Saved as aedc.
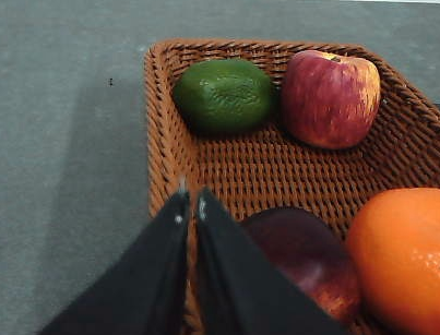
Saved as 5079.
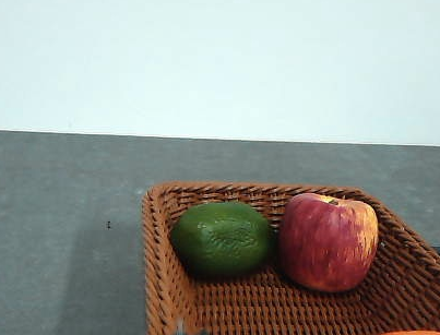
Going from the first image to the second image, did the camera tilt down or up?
up
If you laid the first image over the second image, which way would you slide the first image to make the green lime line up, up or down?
down
